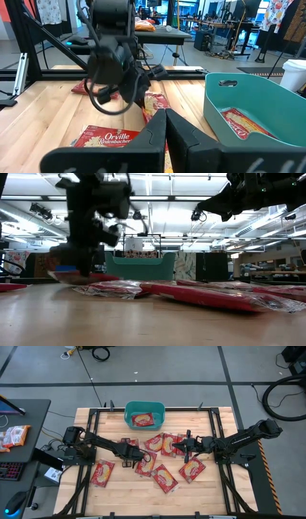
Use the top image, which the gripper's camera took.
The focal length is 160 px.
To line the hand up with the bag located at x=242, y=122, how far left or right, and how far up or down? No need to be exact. Right 24 centimetres and down 18 centimetres.
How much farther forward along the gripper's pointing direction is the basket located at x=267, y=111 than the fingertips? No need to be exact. About 27 centimetres.
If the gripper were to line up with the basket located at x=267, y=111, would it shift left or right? Right.
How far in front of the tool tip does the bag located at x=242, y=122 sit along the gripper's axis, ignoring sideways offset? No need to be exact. About 27 centimetres.
